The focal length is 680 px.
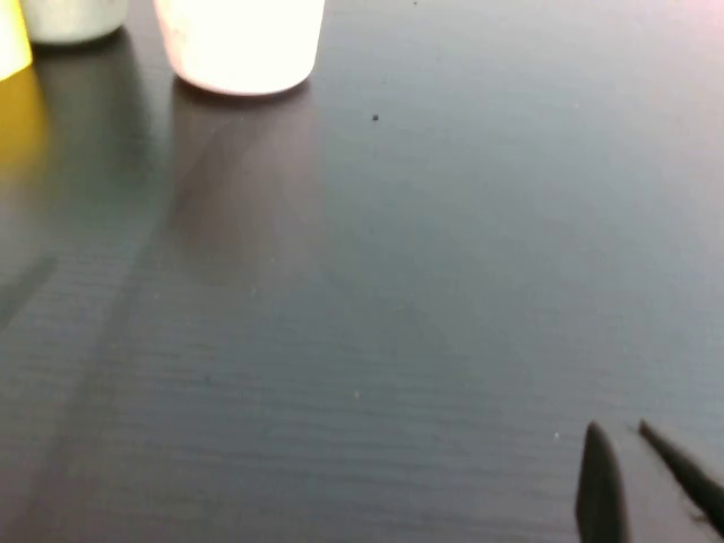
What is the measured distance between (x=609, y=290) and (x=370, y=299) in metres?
0.069

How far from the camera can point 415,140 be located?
24.8 centimetres

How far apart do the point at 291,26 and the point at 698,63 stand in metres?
0.205

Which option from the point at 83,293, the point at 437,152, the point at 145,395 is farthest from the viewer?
the point at 437,152

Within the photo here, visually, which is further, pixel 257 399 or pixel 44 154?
pixel 44 154

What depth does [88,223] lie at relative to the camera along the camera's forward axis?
0.637ft

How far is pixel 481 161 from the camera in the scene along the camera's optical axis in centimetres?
24.2

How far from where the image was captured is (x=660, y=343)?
7.14 inches

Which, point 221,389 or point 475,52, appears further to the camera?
point 475,52

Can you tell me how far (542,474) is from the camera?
0.483ft

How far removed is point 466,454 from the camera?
149 millimetres

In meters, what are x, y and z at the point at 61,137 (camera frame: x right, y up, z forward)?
(-0.095, 0.047, 0.226)

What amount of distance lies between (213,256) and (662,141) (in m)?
0.182

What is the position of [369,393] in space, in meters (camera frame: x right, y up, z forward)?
(0.004, -0.026, 0.159)

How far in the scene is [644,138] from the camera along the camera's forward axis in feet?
0.872

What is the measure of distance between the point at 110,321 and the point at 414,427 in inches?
3.05

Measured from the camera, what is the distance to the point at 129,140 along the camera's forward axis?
0.228m

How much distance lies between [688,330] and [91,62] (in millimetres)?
231

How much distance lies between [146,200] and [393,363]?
92 mm

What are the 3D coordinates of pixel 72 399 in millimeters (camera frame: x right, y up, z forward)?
(-60, -26, 149)

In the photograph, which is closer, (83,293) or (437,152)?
(83,293)

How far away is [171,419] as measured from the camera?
0.148 metres

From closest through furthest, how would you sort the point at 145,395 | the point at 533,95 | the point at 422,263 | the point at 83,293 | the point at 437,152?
the point at 145,395 → the point at 83,293 → the point at 422,263 → the point at 437,152 → the point at 533,95
